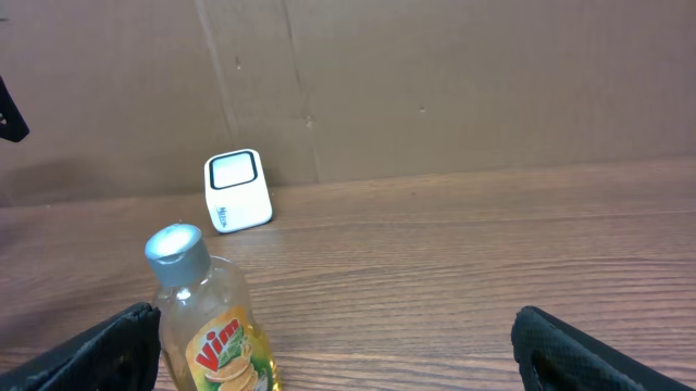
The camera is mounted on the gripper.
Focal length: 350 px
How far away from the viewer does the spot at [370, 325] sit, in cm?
About 33.1 cm from the camera.

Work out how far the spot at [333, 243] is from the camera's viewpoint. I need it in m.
0.465 m.

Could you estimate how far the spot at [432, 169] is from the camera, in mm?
Close to 615 mm.

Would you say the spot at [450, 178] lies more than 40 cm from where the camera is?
yes

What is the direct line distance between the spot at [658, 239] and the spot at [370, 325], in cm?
32.8 cm or so.

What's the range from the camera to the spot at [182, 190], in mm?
719 mm.

